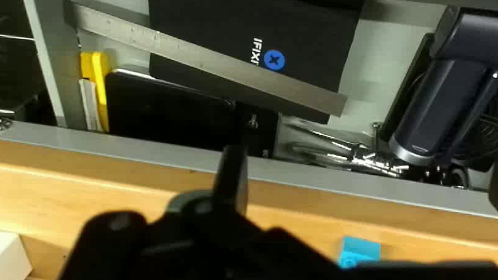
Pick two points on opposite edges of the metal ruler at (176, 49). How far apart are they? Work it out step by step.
True size: about 30.5 cm
Endpoints: (75, 14), (343, 107)
Size in pixels = sqrt((343 - 75)^2 + (107 - 14)^2) = 284 px
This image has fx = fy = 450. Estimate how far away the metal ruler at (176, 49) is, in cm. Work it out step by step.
Depth = focal length * true size / size in pixels = 450 * 30.5 / 284 = 48.3 cm
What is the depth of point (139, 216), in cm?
10.7
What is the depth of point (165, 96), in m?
0.49
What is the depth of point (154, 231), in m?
0.11
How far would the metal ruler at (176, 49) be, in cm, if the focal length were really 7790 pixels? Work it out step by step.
Depth = focal length * true size / size in pixels = 7790 * 30.5 / 284 = 836.6 cm
